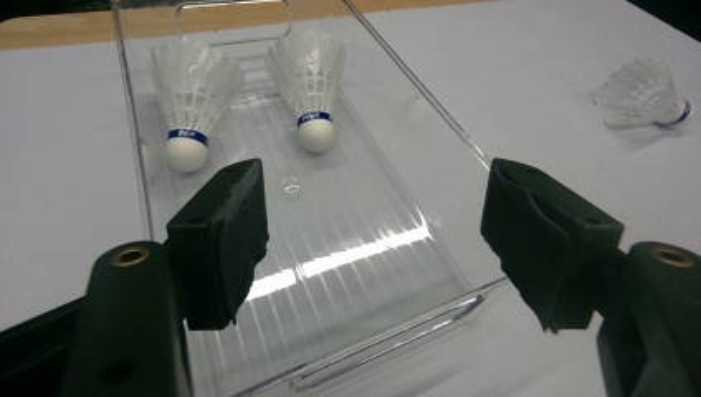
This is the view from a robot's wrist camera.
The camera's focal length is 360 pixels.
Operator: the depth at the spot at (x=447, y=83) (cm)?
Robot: 35 centimeters.
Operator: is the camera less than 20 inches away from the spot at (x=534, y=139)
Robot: Yep.
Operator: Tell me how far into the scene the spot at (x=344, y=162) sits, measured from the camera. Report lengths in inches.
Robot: 11 inches.
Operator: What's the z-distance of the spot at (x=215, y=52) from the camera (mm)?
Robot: 240 millimeters.
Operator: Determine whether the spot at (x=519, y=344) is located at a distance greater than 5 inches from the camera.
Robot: Yep.
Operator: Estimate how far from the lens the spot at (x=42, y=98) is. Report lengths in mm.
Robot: 272 millimeters.
